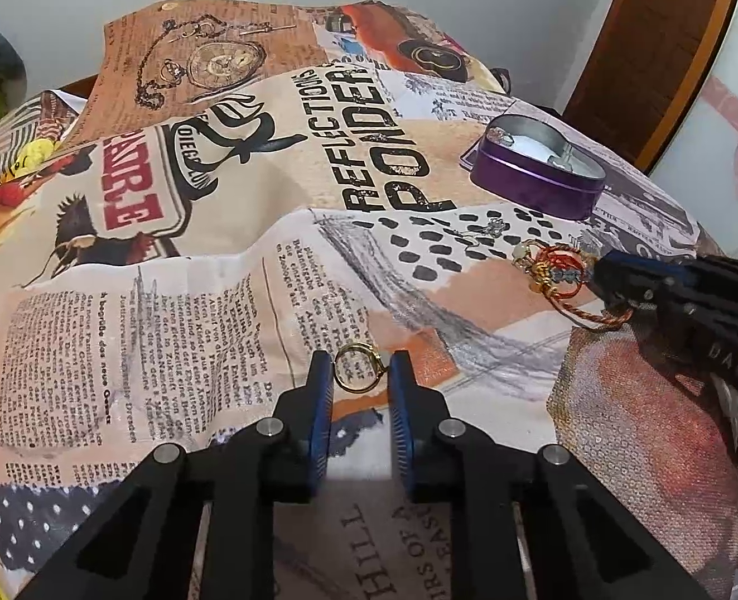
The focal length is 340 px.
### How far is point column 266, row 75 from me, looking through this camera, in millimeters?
392 mm.

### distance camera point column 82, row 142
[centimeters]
30 cm.

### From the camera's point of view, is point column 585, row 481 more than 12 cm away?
Nope.

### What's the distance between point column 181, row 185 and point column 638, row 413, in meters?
0.28 m.

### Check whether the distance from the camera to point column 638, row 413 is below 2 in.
Nope.

